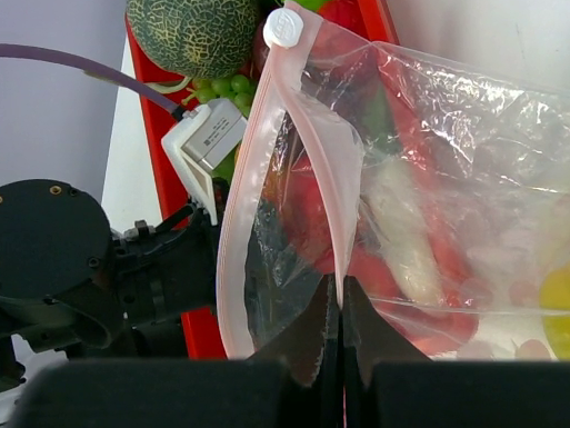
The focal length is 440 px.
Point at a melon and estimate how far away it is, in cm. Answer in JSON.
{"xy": [191, 6], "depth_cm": 36.0}
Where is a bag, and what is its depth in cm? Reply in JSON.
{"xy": [403, 170], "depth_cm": 31.8}
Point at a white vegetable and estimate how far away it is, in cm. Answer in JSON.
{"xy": [406, 251], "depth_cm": 31.3}
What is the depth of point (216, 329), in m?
0.444
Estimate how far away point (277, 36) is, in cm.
17.3
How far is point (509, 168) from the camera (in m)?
0.319
